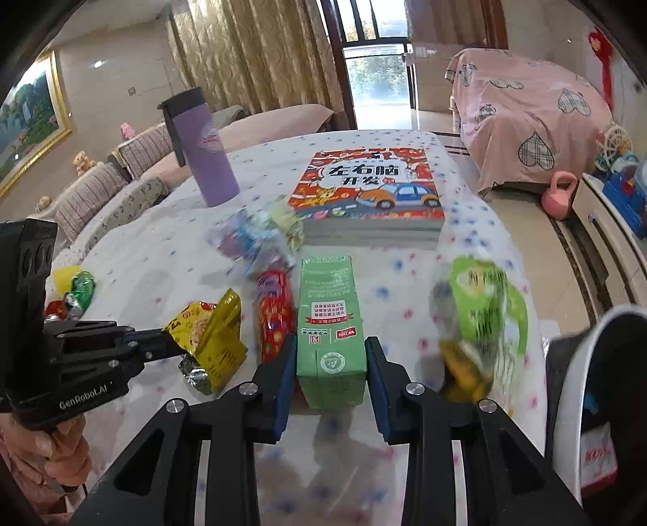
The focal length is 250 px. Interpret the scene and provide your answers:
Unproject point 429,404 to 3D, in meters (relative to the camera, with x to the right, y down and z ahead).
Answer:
(0.033, 0.041, 0.069)

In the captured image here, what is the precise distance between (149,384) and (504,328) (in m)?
0.279

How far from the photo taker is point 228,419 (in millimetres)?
63

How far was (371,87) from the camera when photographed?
8.621ft

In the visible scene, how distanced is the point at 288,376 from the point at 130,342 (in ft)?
0.380

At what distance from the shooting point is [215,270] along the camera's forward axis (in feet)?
0.824

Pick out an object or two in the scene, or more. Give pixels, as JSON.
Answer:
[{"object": "window", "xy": [378, 61]}]

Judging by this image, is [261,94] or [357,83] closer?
[261,94]

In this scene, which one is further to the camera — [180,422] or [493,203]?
[493,203]

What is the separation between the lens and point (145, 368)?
181mm

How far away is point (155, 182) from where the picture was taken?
52.81 inches

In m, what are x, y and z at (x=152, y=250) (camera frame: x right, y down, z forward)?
(-0.276, -0.042, 0.317)

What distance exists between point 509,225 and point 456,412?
1.164 meters

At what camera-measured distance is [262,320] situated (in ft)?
0.544

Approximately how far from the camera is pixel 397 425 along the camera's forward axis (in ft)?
0.219

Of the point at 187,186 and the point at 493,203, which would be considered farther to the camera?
the point at 493,203

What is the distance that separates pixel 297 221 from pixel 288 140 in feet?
1.380

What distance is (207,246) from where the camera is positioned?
0.286 metres
